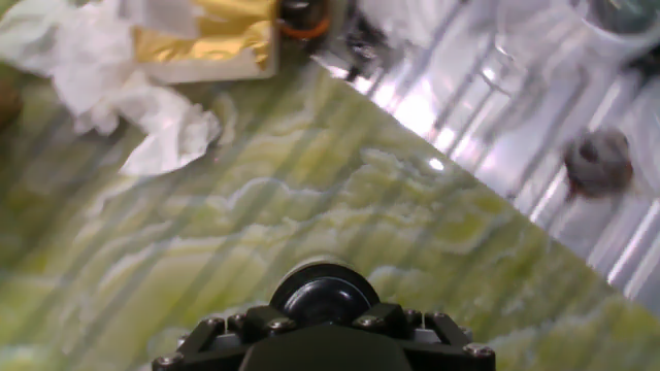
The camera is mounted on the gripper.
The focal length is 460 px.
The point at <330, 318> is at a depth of 0.216 meters.
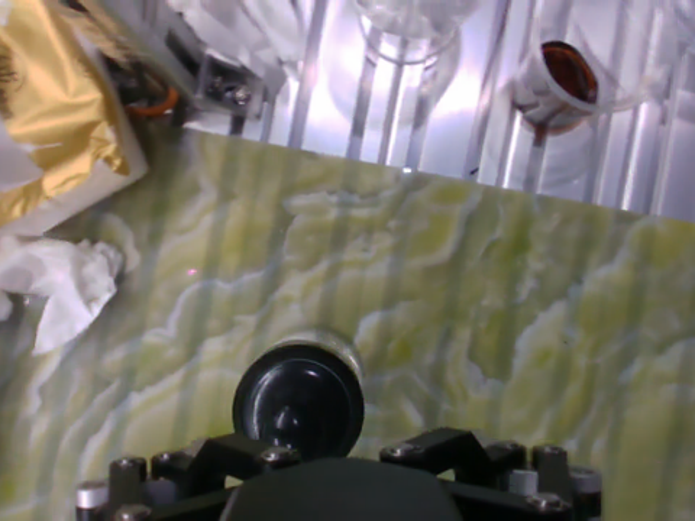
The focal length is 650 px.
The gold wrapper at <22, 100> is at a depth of 0.359 meters.
